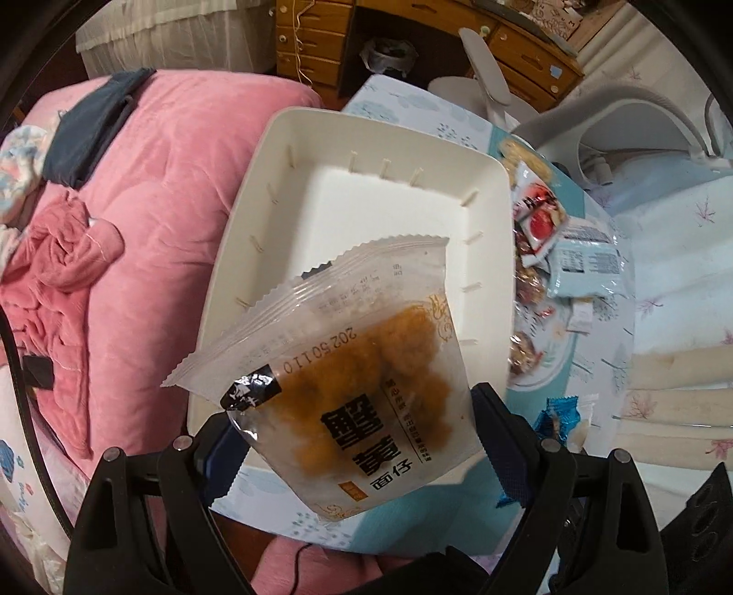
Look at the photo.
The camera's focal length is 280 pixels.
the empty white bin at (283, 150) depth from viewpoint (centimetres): 26.0
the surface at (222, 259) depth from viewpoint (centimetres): 19.1
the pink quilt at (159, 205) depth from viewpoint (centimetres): 39.5
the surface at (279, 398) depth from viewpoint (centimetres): 7.9
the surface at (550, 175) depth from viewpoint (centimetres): 33.1
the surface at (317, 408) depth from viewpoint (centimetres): 8.2
